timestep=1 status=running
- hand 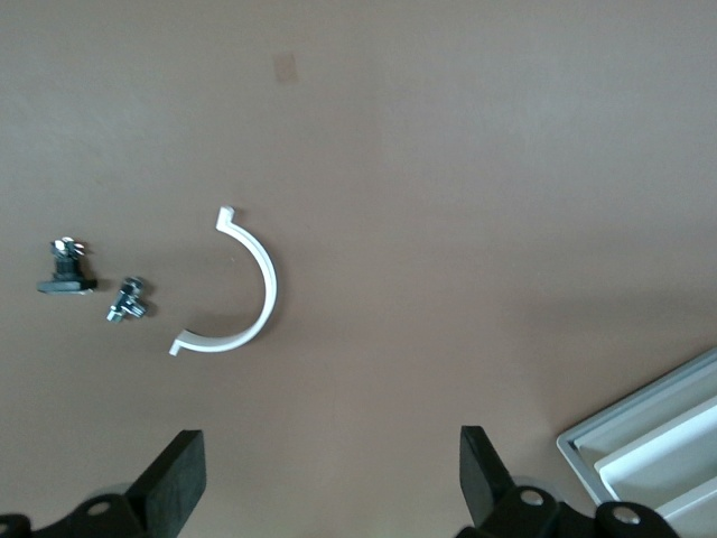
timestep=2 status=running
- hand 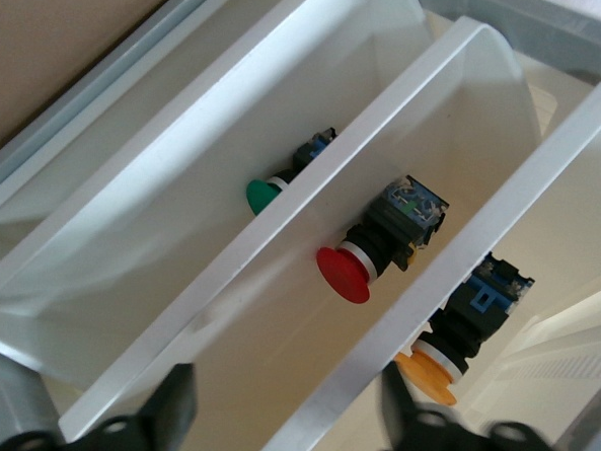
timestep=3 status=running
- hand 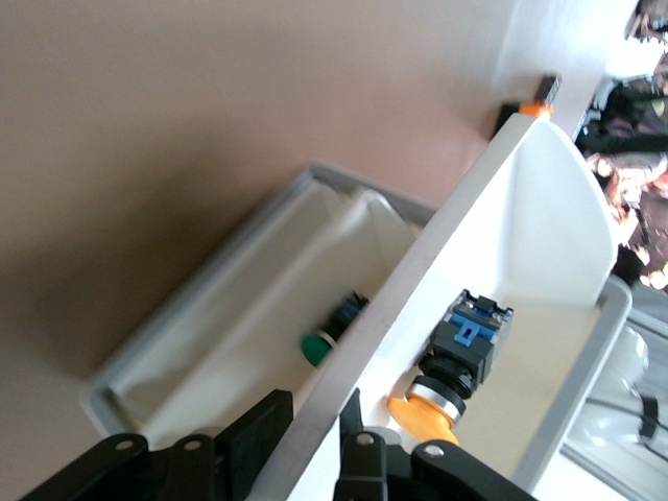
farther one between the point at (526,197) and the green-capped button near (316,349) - the green-capped button near (316,349)
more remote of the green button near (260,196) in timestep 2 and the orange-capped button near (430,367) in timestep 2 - the green button
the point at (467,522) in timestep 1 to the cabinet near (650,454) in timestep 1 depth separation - 5.1 inches
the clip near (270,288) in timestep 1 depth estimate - 20.3 inches
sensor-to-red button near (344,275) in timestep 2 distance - 9.4 inches
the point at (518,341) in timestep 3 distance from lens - 11.6 inches
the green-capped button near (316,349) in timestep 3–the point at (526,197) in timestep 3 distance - 8.8 inches
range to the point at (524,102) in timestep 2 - 7.9 inches
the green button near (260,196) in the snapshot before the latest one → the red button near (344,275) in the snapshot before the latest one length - 3.0 inches
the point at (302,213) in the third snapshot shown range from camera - 14.9 inches
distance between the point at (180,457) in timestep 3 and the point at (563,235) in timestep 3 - 10.0 inches
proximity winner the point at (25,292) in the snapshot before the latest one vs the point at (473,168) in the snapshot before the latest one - the point at (25,292) in the snapshot before the latest one
